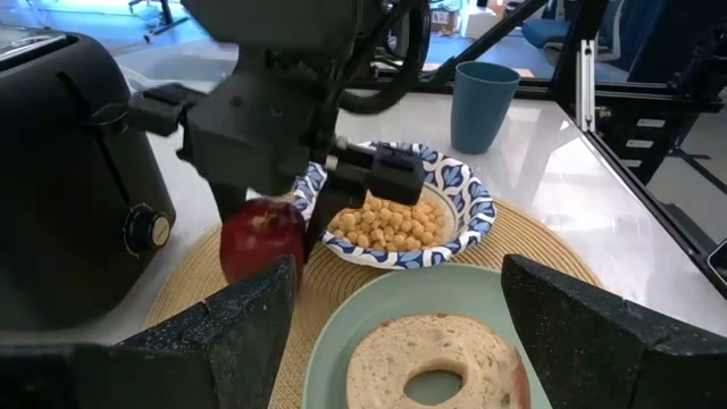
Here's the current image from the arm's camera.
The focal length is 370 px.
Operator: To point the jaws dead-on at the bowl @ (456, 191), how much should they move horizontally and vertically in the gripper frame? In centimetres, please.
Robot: right 8.1 / down 5.8
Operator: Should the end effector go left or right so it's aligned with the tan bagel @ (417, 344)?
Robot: right
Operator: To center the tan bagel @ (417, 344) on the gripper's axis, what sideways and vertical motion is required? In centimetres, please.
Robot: right 2.3 / down 11.2
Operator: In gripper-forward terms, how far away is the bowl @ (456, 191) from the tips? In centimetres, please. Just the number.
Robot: 26.7
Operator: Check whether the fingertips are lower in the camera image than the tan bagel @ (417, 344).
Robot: no
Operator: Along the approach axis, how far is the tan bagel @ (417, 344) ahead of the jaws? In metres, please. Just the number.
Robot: 0.101
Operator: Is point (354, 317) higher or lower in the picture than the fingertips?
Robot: lower
